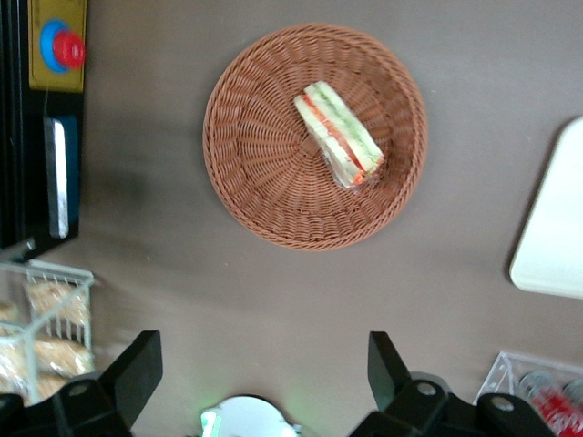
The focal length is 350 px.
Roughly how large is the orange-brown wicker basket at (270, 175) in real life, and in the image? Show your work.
Real size ≈ 29.1 cm
Edges: (314, 24), (314, 249)
Apparent size = 249 - 24 = 225 px
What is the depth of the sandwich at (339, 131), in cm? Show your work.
Real size ≈ 5.3 cm
Edges: (319, 145), (357, 120)
Apparent size = sqrt((357 - 319)^2 + (145 - 120)^2) = 45 px
Distance from the camera = focal length * real size / apparent size = 350 * 5.3 / 45 = 41.2 cm
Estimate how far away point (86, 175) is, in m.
0.556
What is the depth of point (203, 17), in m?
0.467
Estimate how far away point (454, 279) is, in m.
0.568
